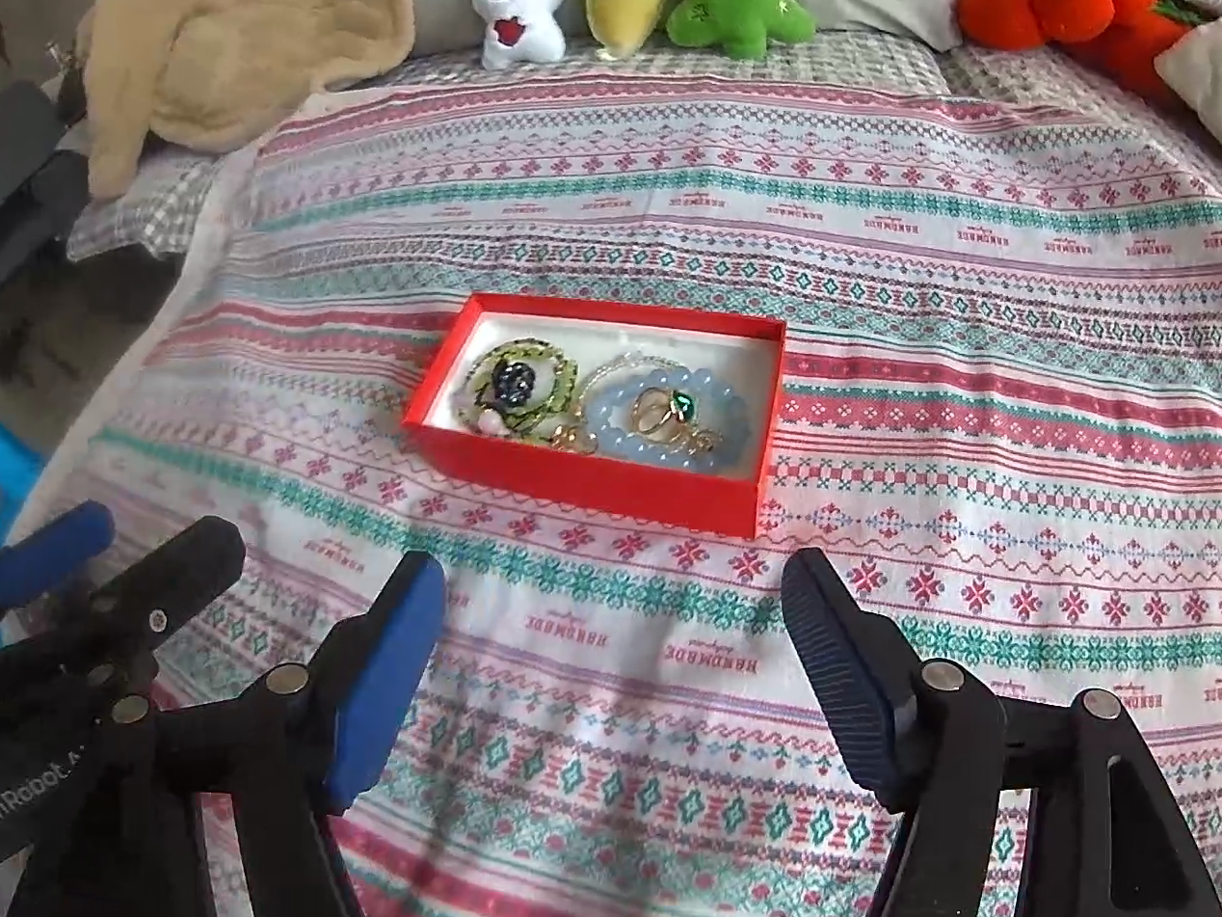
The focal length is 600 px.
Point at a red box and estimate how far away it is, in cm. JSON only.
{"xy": [584, 480], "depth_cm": 27.6}
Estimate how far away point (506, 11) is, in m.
0.588
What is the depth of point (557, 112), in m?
0.490
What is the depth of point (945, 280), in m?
0.347
